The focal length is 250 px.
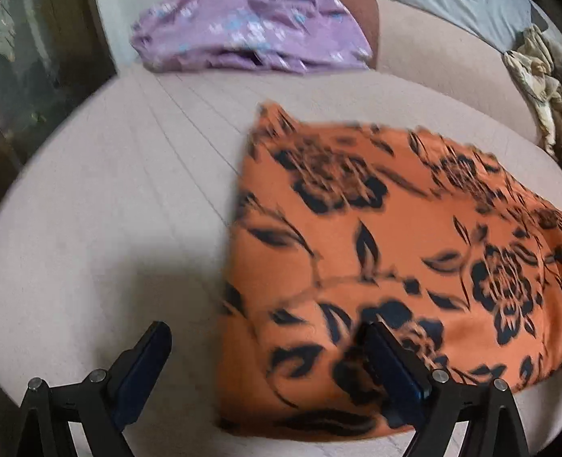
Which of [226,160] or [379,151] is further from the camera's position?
[226,160]

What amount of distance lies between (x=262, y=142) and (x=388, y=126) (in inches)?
7.93

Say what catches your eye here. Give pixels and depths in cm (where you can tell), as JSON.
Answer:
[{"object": "purple flowered garment", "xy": [250, 34]}, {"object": "pale quilted cushion", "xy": [104, 220], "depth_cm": 17.5}]

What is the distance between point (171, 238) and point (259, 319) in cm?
9.9

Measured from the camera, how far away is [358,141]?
203 millimetres

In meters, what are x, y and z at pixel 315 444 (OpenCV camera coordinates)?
(0.022, 0.120, 0.099)

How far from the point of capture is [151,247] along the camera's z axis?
0.162 meters

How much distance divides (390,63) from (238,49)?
0.367 meters

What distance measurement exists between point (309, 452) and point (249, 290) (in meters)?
0.103

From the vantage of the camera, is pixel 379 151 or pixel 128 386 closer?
pixel 128 386

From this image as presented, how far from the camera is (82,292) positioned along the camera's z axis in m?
0.136

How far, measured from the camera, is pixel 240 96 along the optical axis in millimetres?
307

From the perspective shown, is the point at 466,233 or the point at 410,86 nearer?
the point at 466,233

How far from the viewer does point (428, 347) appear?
0.108 m

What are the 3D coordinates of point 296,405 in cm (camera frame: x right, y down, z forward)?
(0.8, 7.5, 8.5)

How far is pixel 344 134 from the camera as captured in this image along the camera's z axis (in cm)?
21.0

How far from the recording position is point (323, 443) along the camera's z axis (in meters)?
0.099

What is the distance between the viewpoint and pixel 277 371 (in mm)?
93
